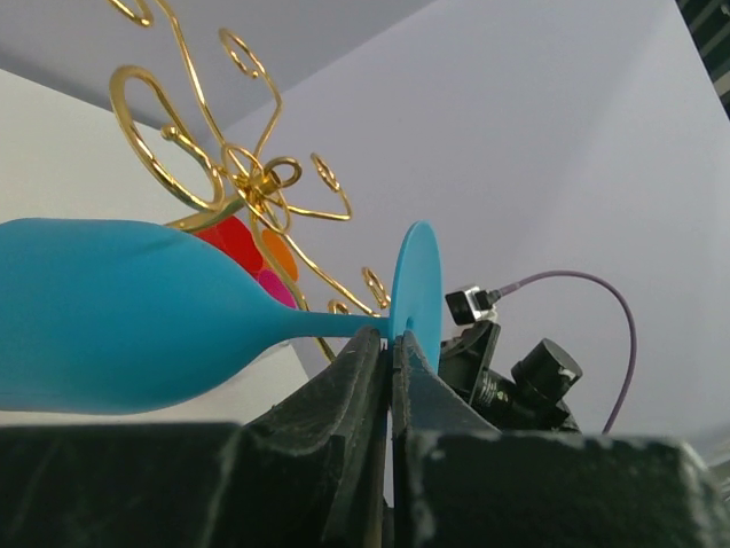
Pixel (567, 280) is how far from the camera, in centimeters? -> 93.1 cm.
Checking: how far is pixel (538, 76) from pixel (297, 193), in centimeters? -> 52.0 cm.
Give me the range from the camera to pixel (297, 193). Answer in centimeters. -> 102.4 cm.
